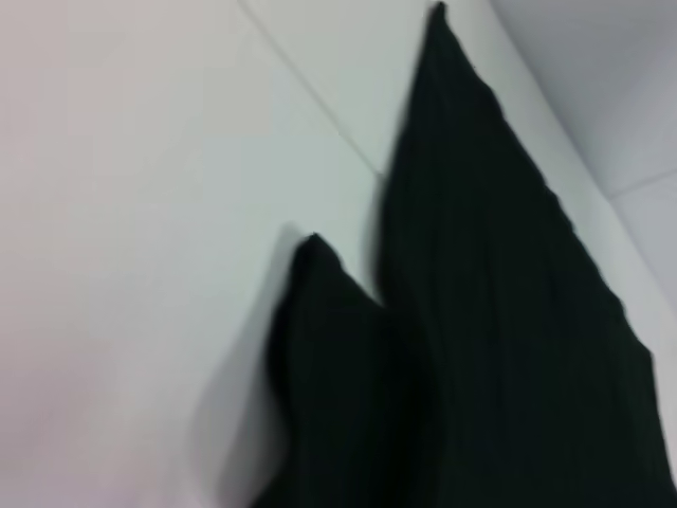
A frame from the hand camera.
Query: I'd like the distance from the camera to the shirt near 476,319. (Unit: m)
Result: Approximately 0.414 metres.
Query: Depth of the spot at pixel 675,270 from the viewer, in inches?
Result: 42.7 inches, roughly.
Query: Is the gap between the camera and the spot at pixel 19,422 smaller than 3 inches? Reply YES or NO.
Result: NO.
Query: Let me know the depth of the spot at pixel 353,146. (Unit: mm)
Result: The depth is 376 millimetres.
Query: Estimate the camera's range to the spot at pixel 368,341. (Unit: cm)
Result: It's 30.5 centimetres away.
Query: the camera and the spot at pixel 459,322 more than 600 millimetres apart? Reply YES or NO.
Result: NO.
